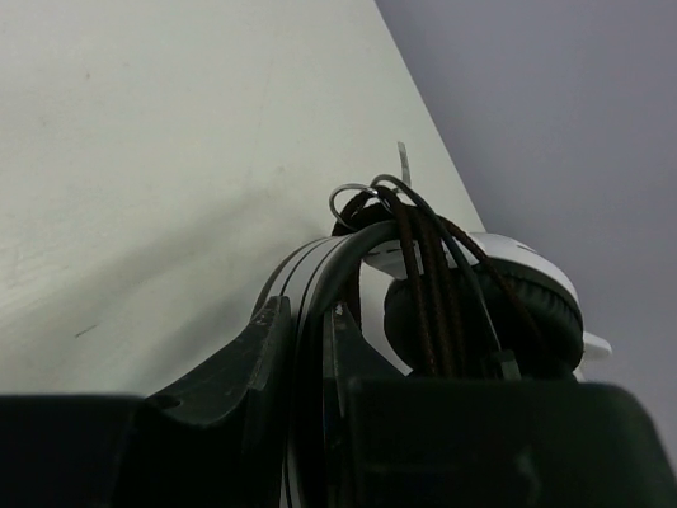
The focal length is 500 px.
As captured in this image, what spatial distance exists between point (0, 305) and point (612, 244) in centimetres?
52.7

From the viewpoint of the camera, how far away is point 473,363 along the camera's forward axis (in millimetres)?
181

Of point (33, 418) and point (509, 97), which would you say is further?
point (509, 97)

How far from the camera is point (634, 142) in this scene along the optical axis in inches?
18.41

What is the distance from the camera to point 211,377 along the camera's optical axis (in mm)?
87

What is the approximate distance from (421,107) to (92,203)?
14.21 inches

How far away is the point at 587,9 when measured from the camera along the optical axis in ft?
1.450

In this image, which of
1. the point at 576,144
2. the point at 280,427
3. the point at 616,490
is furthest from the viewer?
the point at 576,144

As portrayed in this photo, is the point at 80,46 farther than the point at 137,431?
Yes

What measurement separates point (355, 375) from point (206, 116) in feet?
0.702

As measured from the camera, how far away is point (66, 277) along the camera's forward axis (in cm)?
18.5

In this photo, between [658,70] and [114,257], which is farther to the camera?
[658,70]

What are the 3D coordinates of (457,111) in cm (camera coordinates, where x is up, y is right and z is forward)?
(15.0, 12.5, 52.4)

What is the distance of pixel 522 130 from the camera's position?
506mm

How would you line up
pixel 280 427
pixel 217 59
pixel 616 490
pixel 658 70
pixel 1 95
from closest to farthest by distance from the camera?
1. pixel 616 490
2. pixel 280 427
3. pixel 1 95
4. pixel 217 59
5. pixel 658 70

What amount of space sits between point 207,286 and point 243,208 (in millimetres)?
52

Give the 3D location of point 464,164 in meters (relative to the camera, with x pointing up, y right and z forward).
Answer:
(0.097, 0.136, 0.543)

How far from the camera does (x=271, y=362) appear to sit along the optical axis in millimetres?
96

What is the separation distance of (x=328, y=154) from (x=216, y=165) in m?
0.102

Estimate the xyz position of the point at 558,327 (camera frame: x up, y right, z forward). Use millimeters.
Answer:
(-31, 94, 215)

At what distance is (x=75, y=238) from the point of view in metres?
0.192

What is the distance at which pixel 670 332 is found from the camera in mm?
520

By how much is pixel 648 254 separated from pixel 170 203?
474 millimetres
